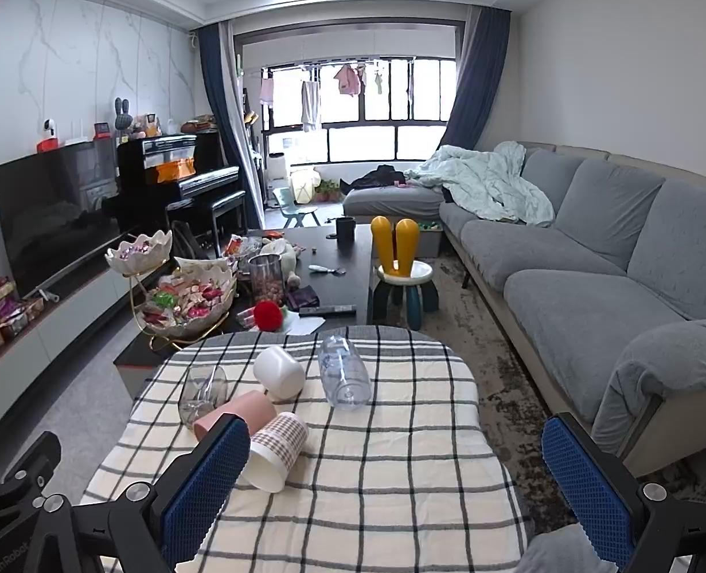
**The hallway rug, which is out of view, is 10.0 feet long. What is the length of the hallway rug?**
The hallway rug is 10.0 feet long.

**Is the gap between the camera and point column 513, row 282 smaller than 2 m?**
yep

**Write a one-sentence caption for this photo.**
Two robot grippers reach toward cups lying on a checkered cloth in a cluttered living room.

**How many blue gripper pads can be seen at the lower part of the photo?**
There are two blue gripper pads.

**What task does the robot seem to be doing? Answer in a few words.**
Picking up or sorting cups

